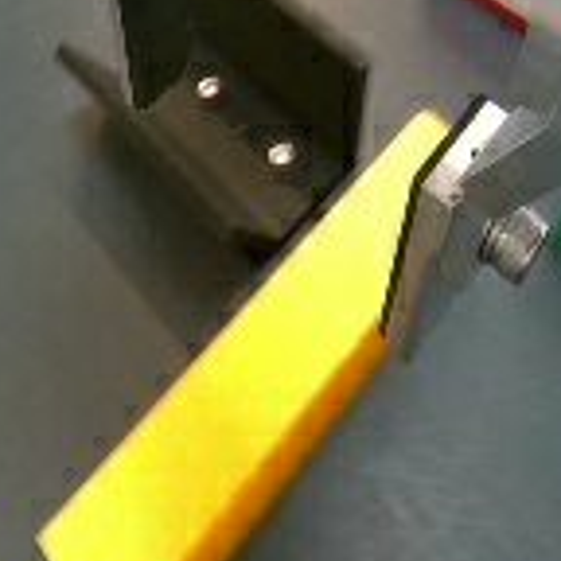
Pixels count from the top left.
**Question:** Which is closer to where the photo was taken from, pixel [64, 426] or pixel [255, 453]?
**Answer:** Pixel [255, 453].

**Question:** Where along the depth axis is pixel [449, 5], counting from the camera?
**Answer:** Approximately 358 millimetres.

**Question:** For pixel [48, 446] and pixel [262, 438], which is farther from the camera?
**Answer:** Pixel [48, 446].

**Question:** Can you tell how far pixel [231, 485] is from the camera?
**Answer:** Approximately 194 millimetres.

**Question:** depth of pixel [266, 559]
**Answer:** Approximately 220 millimetres.

